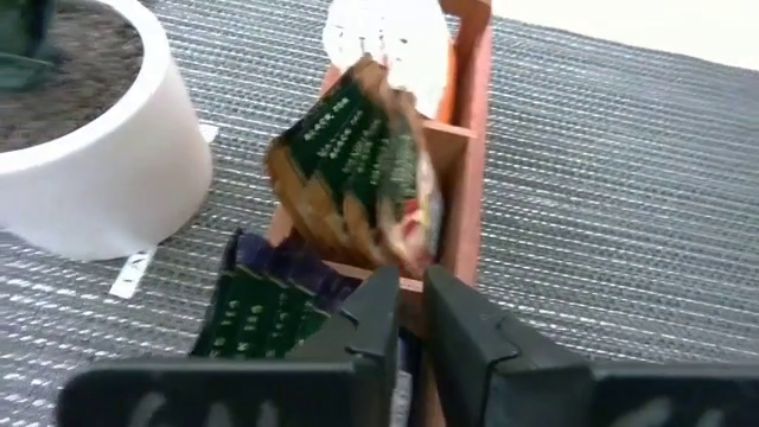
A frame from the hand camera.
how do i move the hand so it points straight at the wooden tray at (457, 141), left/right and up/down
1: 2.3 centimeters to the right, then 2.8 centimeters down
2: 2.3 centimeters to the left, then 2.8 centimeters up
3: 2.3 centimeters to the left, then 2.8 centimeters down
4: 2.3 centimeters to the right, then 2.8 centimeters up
4

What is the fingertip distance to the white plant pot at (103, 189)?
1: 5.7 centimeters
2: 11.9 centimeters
2

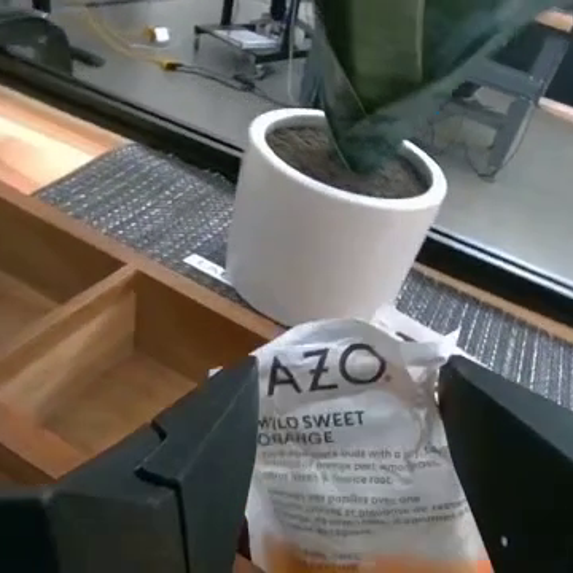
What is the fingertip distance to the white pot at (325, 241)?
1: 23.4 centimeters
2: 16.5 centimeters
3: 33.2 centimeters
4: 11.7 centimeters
4

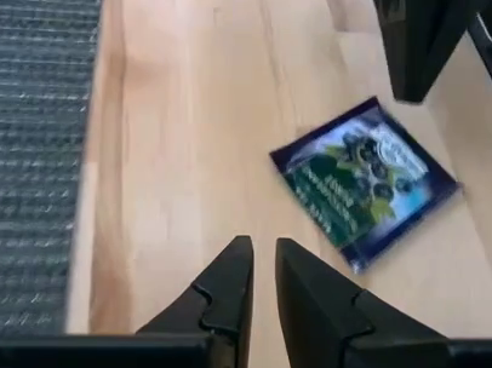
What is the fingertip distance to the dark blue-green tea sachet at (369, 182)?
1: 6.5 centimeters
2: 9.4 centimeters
2

